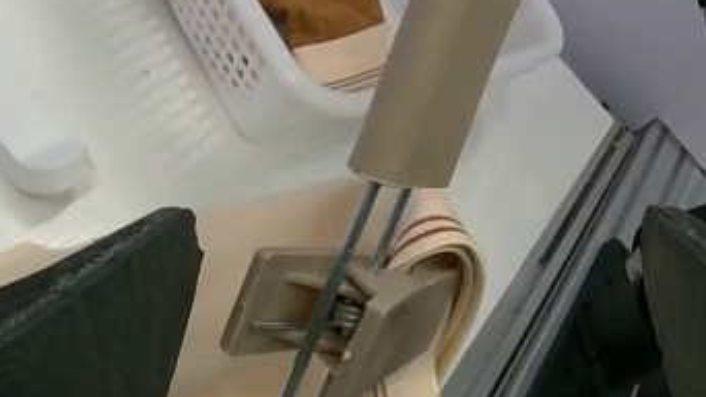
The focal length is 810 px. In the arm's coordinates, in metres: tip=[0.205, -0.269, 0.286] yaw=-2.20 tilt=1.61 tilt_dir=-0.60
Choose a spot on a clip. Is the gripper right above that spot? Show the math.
Clip: at (325, 317)
Where the gripper would land: (400, 234)
Gap right in the picture ≈ -0.006 m
Gap up in the picture ≈ -0.013 m
Picture right, in the arm's axes = (cos(yaw), sin(yaw)) = (cos(-2.20), sin(-2.20)) = (-0.589, -0.808)
Picture up, in the arm's axes = (-sin(yaw), cos(yaw)) = (0.808, -0.589)
Move = gap right · picture right + gap up · picture up = -0.006 · (-0.589, -0.808) + (-0.013) · (0.808, -0.589) = (-0.007, 0.013) m
Target = tip + move = (0.205, -0.269) + (-0.007, 0.013) = (0.198, -0.256) m
Length of the move = √((-0.007)² + 0.013²) = 0.015 m
Lined up (within 0.02 m)? 0.015 < 0.02, so yes
